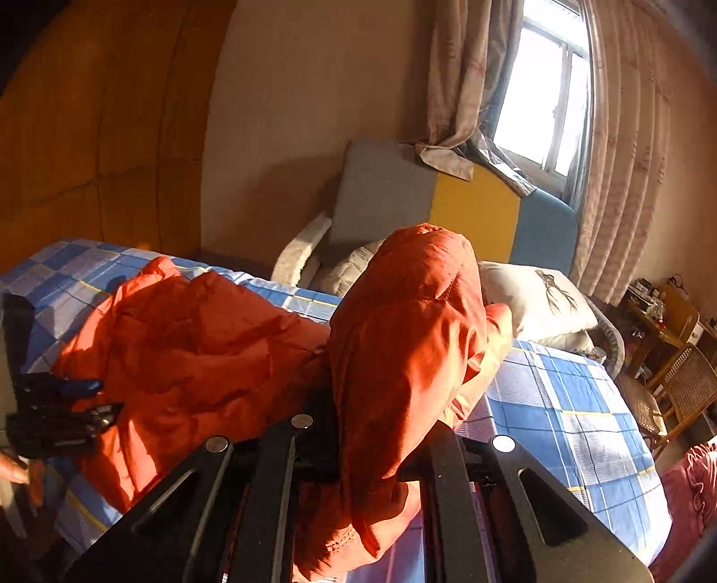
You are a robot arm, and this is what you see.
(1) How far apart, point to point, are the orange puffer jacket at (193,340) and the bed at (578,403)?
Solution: 23.6 in
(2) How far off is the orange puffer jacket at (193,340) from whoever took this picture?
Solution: 8.3 in
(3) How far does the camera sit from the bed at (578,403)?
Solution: 14.5 in
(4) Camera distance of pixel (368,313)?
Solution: 3.7 in
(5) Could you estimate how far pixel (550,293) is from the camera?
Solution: 29.6 in
